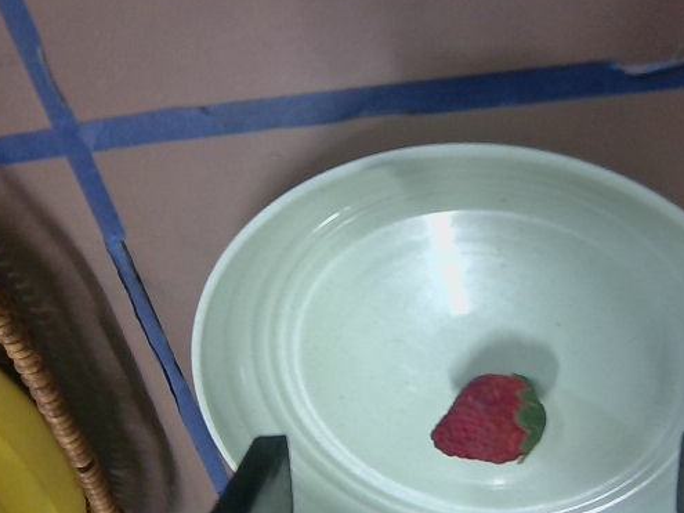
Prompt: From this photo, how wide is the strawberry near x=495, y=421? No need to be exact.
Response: approximately 3 centimeters

